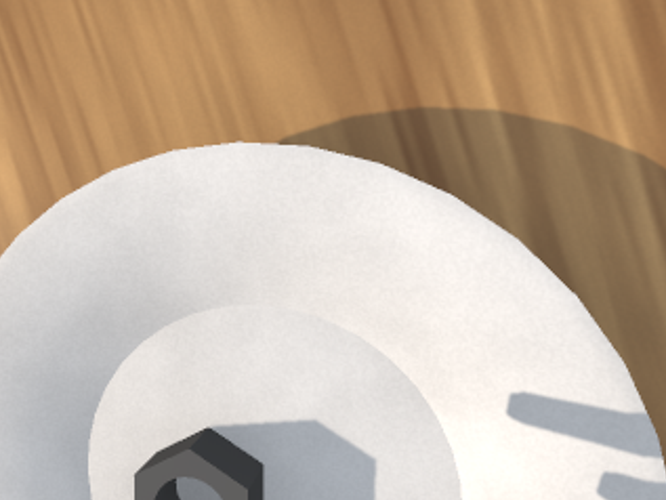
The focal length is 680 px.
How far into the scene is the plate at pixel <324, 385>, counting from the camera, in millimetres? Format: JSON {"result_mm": 145}
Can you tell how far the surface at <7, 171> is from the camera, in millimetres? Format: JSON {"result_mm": 155}
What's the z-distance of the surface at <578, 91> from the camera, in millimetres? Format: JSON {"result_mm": 137}
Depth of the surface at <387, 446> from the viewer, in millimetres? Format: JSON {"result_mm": 145}
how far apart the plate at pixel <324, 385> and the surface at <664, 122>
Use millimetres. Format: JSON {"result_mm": 80}
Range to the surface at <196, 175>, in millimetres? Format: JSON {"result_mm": 131}
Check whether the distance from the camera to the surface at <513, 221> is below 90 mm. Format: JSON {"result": false}
